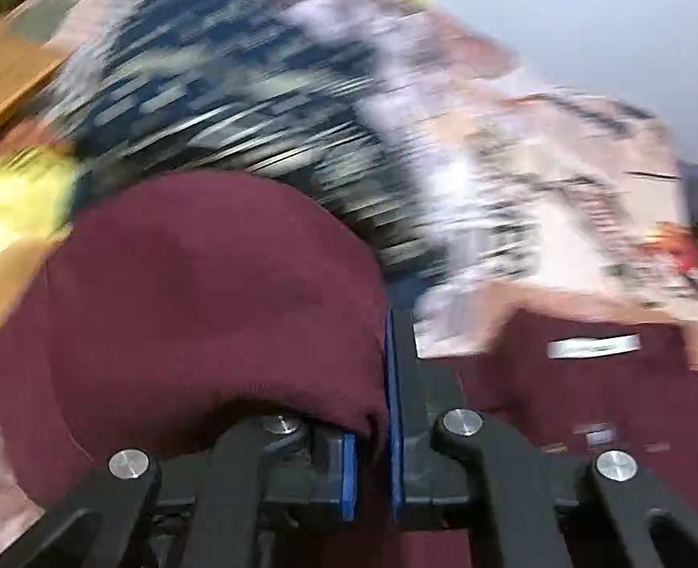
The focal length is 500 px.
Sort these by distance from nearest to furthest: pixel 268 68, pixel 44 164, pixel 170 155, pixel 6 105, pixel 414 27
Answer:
1. pixel 170 155
2. pixel 268 68
3. pixel 44 164
4. pixel 6 105
5. pixel 414 27

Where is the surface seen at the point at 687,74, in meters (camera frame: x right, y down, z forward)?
(1.157, -0.666, 1.285)

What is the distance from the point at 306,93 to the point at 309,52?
5.1cm

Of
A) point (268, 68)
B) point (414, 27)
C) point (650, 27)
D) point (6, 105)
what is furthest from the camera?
point (650, 27)

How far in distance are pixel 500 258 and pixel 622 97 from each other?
138.2 cm

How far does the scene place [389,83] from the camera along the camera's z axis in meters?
0.590

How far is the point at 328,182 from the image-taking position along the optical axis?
25.4 cm

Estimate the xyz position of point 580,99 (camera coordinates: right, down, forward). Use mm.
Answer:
(390, -299, 724)

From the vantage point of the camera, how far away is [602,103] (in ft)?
2.466

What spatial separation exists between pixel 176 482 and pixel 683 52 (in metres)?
1.790

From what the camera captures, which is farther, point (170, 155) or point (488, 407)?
point (488, 407)

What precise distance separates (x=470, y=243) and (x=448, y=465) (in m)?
0.384

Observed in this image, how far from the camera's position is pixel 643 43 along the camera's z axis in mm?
1245

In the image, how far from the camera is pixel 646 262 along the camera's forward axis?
57.6cm

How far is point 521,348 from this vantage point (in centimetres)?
33.0

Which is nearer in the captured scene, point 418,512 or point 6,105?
point 418,512

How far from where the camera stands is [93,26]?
0.765 m

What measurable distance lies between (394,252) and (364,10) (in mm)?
470

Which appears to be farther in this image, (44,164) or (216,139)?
(44,164)

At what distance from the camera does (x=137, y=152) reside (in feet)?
0.729

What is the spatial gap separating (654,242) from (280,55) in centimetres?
58.9

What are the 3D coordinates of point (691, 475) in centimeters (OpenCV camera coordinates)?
(25.1, 15.8, 29.0)

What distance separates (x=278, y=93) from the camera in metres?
0.311
